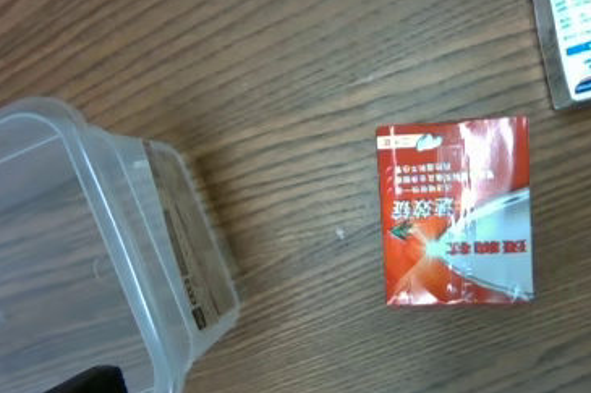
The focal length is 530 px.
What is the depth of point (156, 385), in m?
0.196
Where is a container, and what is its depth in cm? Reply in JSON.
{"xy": [172, 280], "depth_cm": 22.0}
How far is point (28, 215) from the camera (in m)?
0.309
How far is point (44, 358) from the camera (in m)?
0.314
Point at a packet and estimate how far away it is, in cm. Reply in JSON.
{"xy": [455, 211], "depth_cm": 24.5}
